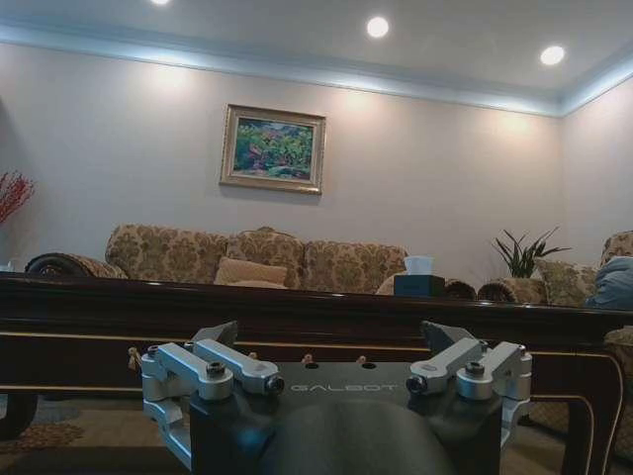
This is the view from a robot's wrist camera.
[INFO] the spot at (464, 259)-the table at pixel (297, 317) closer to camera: table at pixel (297, 317)
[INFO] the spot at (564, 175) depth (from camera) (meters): 3.439
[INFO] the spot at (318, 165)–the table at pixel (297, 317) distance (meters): 2.434
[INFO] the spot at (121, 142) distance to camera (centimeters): 286.1
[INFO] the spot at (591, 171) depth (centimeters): 316.4
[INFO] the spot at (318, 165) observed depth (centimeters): 306.5
